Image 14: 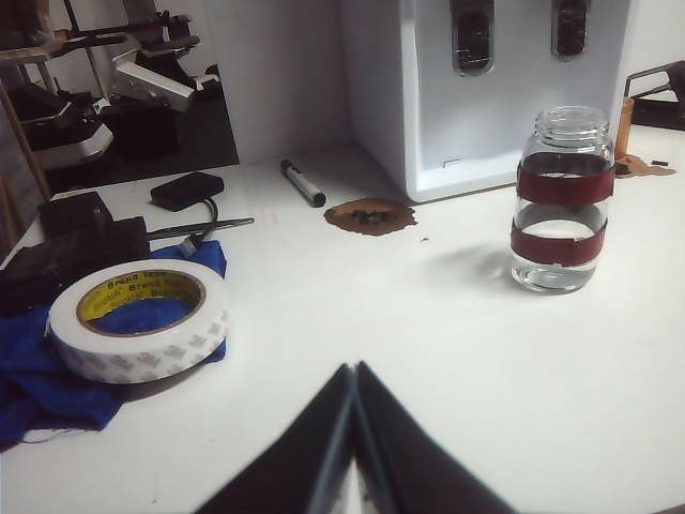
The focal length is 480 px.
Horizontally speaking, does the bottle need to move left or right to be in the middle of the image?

left

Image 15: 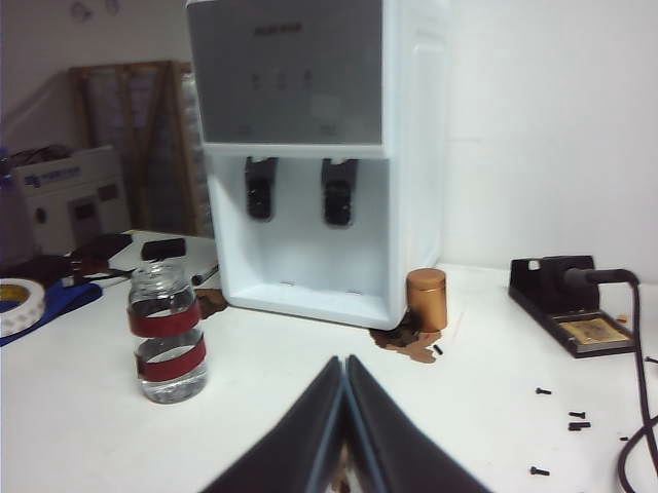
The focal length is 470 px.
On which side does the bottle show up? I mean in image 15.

left

